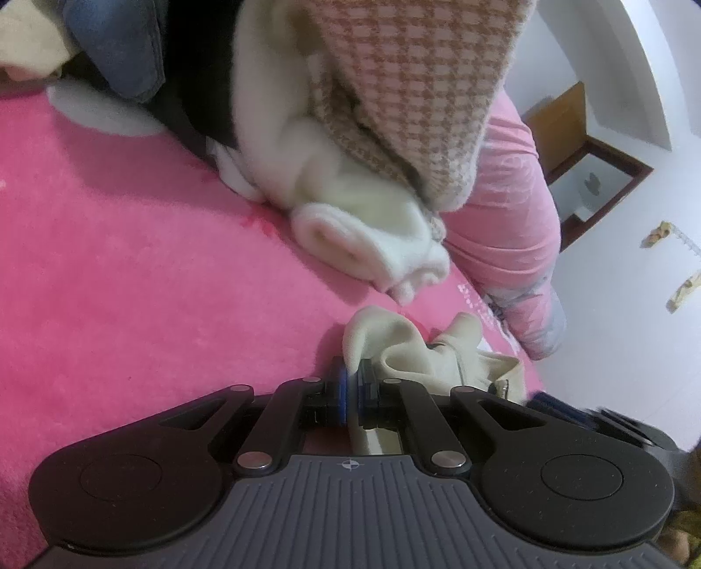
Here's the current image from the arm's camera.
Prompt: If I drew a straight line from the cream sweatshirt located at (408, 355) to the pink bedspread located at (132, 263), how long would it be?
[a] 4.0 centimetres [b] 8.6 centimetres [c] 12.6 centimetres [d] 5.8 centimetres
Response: [c]

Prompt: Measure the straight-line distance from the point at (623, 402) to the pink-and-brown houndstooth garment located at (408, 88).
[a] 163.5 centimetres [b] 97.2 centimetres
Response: [a]

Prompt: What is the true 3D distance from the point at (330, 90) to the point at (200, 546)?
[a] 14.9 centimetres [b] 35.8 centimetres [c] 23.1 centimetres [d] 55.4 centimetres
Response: [c]

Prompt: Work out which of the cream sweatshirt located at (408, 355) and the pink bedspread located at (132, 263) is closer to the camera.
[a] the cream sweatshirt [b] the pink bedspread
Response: [b]

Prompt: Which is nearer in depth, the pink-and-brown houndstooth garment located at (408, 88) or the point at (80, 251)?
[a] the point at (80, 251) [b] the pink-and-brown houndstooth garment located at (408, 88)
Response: [a]

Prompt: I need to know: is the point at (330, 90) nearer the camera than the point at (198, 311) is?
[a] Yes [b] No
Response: [b]

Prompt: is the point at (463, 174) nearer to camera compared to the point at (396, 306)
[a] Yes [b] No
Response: [a]

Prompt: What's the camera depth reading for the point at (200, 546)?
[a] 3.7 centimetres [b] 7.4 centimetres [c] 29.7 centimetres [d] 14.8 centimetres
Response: [a]

